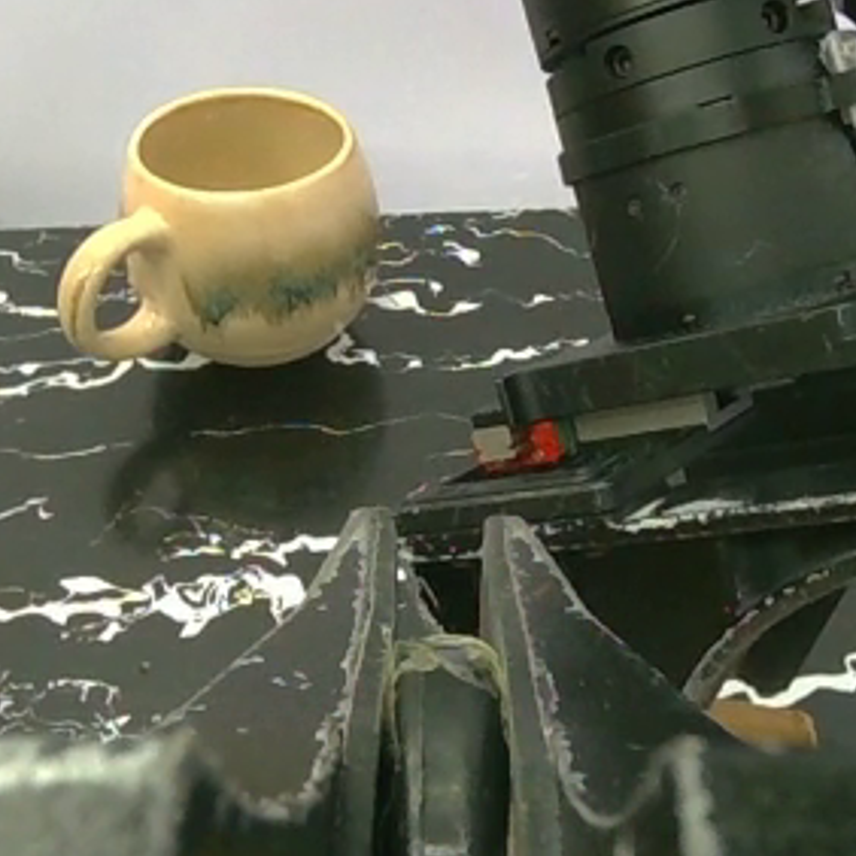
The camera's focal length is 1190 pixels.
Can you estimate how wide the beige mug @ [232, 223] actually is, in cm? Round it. That'd be about 10 centimeters.
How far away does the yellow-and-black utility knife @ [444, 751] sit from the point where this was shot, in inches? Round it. Somewhere near 4 inches.
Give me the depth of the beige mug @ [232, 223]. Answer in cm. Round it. Looks like 42 centimeters.
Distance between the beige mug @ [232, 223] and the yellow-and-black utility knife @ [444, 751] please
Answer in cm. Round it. About 34 centimeters, straight-line.
